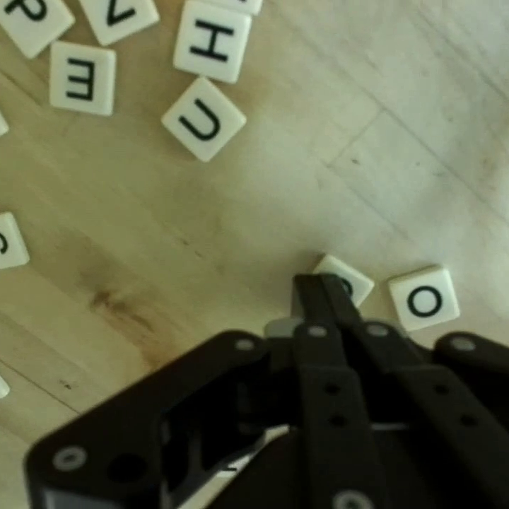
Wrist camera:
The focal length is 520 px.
**What does the lettered tile at x=202, y=119 measure across, in m? Answer in a sentence.**
The lettered tile at x=202, y=119 is roughly 0.019 metres across.

**distance camera the lettered tile at x=202, y=119
Measure in m. Answer in a sentence.**
The camera sees the lettered tile at x=202, y=119 at a depth of 0.153 metres.

